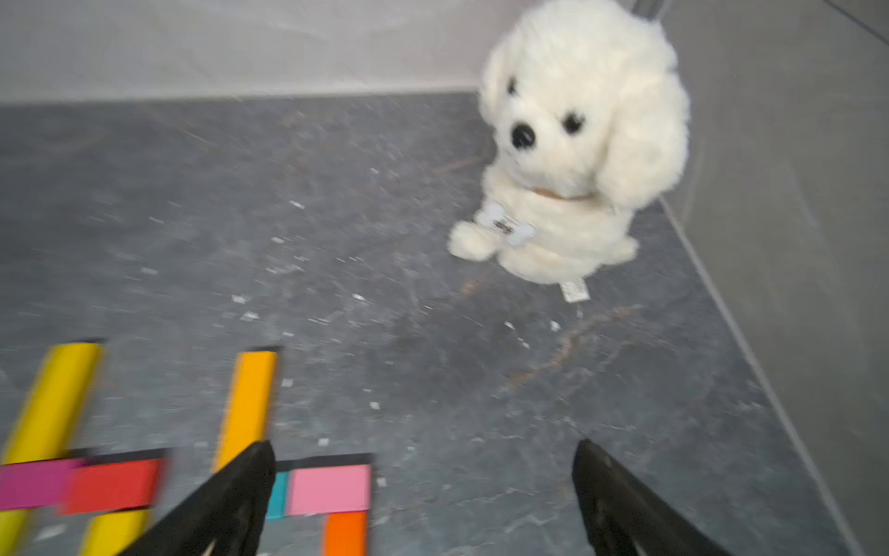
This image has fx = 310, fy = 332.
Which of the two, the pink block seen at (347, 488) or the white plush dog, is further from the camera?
Looks like the pink block.
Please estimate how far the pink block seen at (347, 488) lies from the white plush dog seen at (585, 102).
Just about 32cm.
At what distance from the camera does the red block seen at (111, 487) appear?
Somewhere near 24cm.
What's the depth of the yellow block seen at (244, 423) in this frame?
That's 27cm.
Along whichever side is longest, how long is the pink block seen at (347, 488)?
Around 6cm long.
